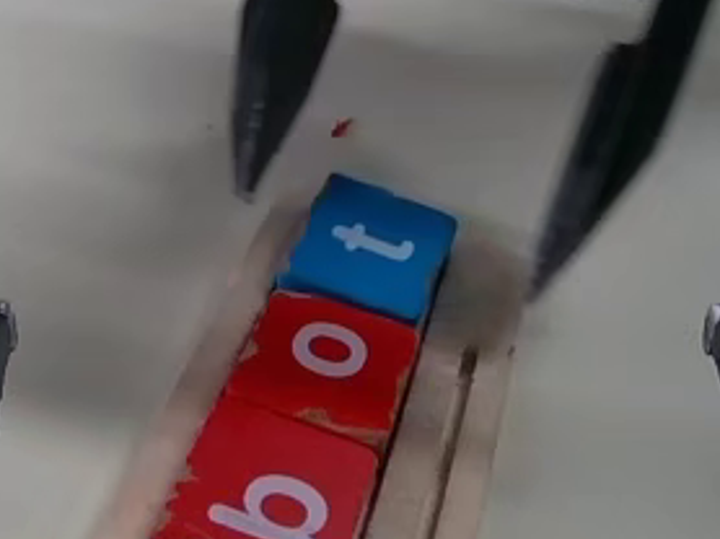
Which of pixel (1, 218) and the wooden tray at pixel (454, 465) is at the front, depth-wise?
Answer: That's the wooden tray at pixel (454, 465).
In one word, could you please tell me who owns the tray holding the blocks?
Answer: I'm sorry, but I can't tell who owns it from a photo.
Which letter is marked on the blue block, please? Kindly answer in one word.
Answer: t
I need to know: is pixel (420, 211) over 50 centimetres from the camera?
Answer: Nope
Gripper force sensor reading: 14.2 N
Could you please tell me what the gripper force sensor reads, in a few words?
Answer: It reads 14.2 N.
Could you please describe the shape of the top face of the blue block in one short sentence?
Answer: The top face of the blue block is roughly square.
